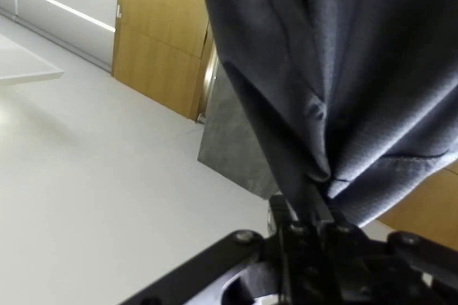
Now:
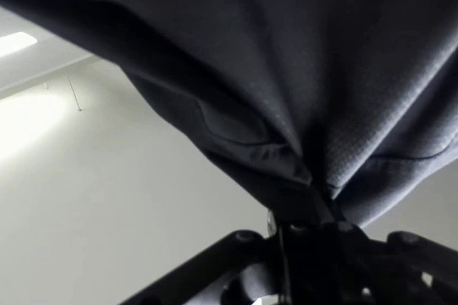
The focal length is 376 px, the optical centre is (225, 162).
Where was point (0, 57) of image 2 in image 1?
out of view
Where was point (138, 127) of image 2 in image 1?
[56, 153]
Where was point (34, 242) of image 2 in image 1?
out of view
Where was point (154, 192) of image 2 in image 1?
[65, 215]
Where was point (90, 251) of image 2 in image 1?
out of view
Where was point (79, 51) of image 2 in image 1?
[11, 69]
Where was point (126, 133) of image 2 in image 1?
[41, 156]
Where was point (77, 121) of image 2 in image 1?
out of view
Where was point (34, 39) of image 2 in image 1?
out of view
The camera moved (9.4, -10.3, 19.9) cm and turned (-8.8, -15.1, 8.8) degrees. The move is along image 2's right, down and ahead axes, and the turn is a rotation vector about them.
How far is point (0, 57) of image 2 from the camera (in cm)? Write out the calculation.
Match in image 1: out of view, so can't triangulate
Depth by eye ≈ 205.4 cm
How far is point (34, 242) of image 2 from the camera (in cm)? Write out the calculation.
Match in image 1: out of view, so can't triangulate
Depth by eye ≈ 161.2 cm
